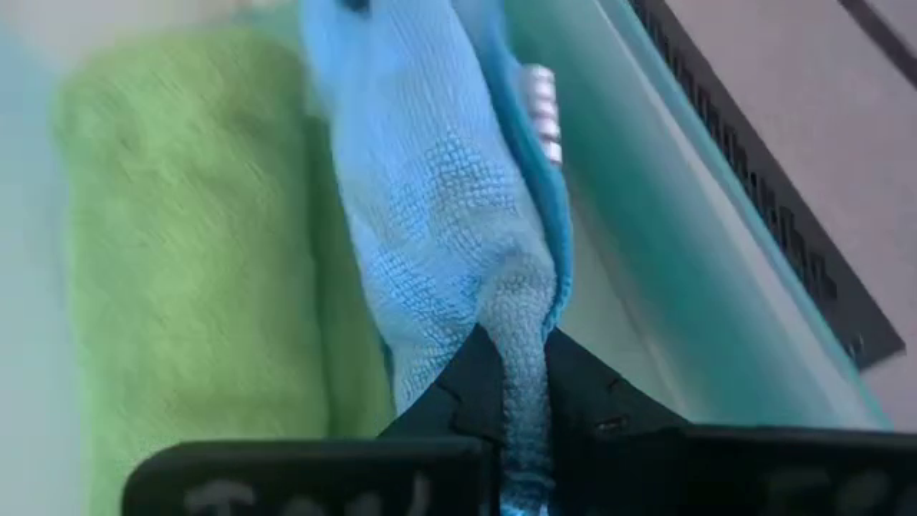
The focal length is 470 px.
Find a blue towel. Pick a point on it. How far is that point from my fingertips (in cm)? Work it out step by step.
Where the fingertips would meet: pixel (504, 339), depth: about 10.9 cm
Blue towel: pixel (450, 184), depth: about 10.8 cm
Forward = object depth - fingertip depth = 10.8 - 10.9 = -0.1 cm
Right of the fingertips: about -1.3 cm
Down from the fingertips: about -3.6 cm
Straight-line distance = sqrt(forward^2 + right^2 + down^2) = sqrt((-0.1)^2 + (-1.3)^2 + (-3.6)^2) = 3.8 cm
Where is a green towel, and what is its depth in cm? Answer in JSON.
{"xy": [227, 341], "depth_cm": 11.7}
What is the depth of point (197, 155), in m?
0.132
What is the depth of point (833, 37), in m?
0.208
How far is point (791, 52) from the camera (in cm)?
20.4
